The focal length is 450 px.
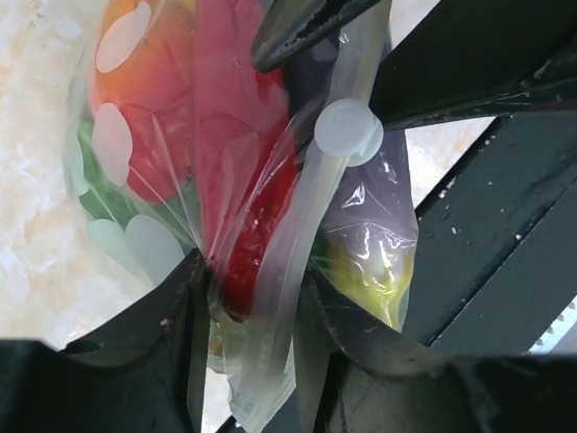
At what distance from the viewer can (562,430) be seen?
0.032 m

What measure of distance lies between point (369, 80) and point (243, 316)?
71 mm

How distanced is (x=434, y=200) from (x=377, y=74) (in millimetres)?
194

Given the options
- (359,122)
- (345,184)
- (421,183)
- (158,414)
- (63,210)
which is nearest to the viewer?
(158,414)

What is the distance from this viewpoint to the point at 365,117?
0.114 meters

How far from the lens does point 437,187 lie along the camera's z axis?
12.19 inches

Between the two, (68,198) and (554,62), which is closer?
(554,62)

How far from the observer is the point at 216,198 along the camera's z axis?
4.90 inches

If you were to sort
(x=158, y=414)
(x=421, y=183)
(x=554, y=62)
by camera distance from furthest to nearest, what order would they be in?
1. (x=421, y=183)
2. (x=554, y=62)
3. (x=158, y=414)

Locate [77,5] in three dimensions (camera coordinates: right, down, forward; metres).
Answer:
(-0.134, -0.134, 0.272)

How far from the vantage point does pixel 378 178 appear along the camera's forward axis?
14.2 cm

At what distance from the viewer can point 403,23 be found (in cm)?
30.0

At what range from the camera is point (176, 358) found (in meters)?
0.069

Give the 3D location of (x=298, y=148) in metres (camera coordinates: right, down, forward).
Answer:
(0.003, -0.018, 0.122)

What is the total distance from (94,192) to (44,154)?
0.450 feet

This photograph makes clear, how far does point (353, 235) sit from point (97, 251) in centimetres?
20.0

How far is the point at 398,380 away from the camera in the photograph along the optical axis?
45mm

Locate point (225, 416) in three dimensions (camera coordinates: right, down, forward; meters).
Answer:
(-0.042, 0.133, 0.299)

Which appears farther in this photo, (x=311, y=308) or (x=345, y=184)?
(x=345, y=184)

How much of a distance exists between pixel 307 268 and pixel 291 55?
5.5cm

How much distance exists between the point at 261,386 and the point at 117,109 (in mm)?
99

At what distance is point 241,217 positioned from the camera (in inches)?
4.77

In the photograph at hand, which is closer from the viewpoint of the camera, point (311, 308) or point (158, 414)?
point (158, 414)
